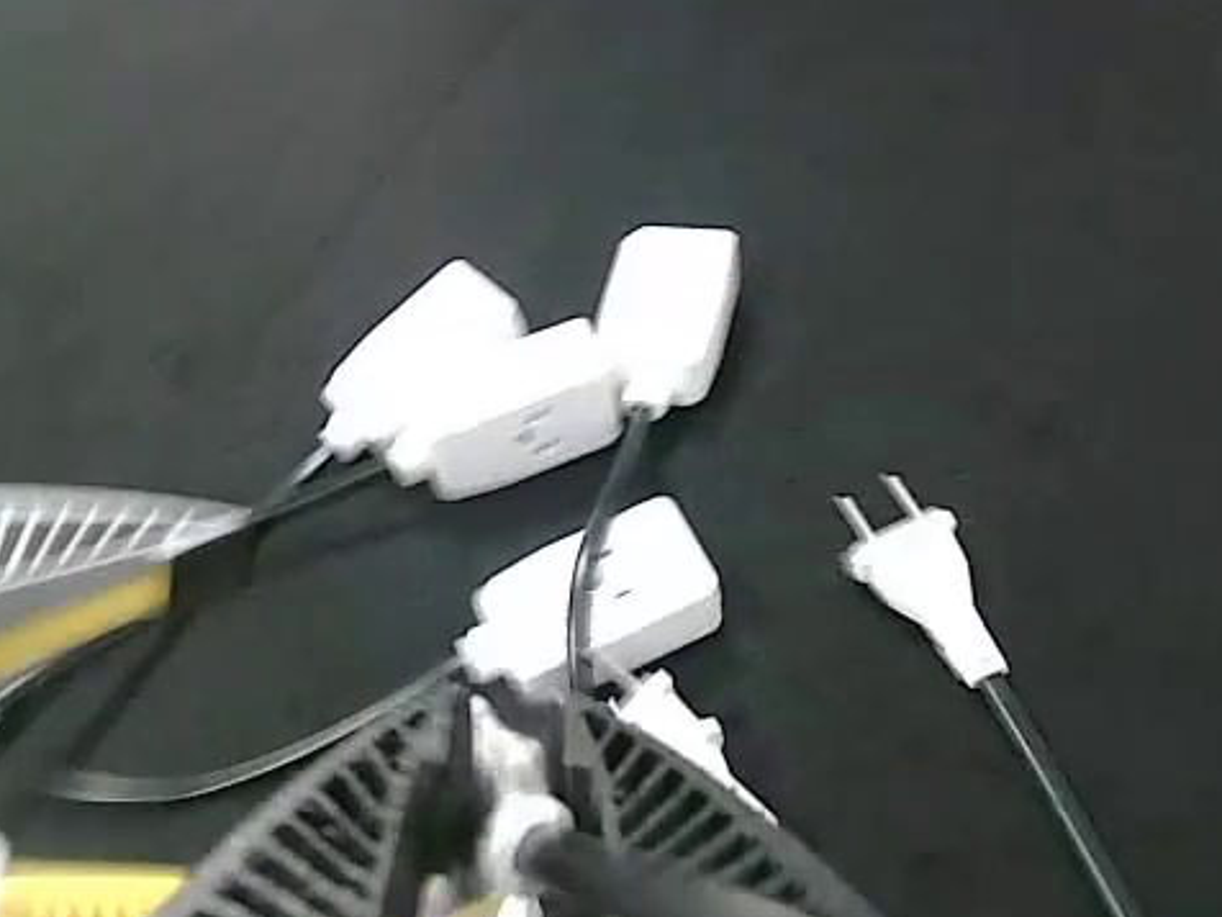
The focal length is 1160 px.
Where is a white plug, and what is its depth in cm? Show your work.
Pixel: (671, 283)
Endpoints: (642, 406), (685, 226)
Size in pixels = √((685 - 642)² + (406 - 226)²) = 185 px
Physical size ≈ 4.9 cm
Distance = focal length × physical size / size in pixels = 1160 × 4.9 / 185 = 30.7 cm
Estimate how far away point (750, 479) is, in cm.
28.5
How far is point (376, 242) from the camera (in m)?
0.355
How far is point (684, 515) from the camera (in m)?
0.283
